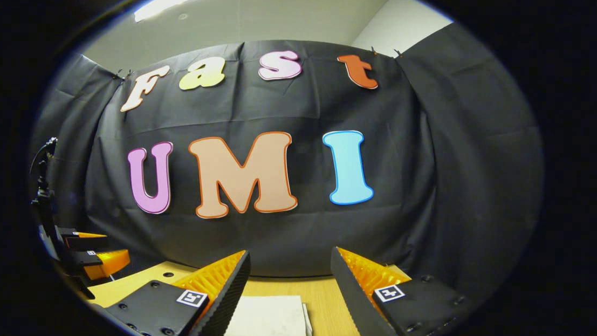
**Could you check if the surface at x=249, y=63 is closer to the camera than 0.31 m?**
no

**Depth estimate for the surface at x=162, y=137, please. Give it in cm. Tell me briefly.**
From the lens, the surface at x=162, y=137 is about 54.6 cm away.

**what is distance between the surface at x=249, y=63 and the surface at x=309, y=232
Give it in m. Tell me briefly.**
The distance of the surface at x=249, y=63 from the surface at x=309, y=232 is about 0.833 m.

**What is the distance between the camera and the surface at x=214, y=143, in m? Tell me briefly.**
The estimated depth of the surface at x=214, y=143 from the camera is 0.553 m.

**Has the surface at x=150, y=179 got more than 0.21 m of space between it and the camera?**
yes

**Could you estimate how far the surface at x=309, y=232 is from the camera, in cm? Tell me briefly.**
From the viewpoint of this photo, the surface at x=309, y=232 is 55.5 cm away.

